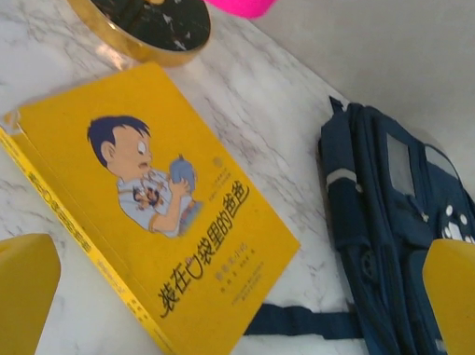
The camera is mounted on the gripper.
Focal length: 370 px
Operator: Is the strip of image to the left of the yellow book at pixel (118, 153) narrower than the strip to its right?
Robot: yes
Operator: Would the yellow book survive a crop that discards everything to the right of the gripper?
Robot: yes
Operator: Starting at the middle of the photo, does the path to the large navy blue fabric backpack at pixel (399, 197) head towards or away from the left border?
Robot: away from
